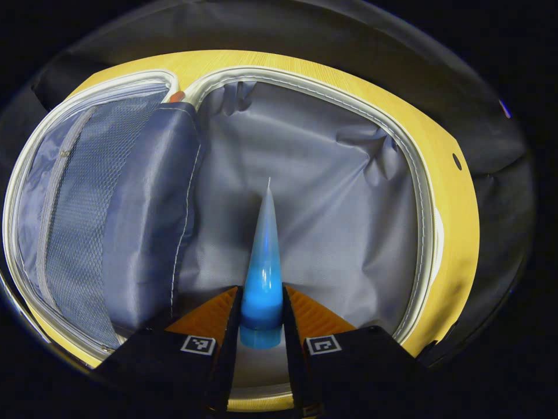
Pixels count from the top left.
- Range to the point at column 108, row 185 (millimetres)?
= 92
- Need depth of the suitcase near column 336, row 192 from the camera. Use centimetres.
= 17.5
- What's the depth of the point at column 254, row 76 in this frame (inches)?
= 4.6
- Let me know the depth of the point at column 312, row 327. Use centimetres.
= 8.2
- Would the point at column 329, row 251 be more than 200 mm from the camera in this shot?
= no
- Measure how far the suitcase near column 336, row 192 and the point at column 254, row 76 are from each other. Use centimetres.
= 14.5
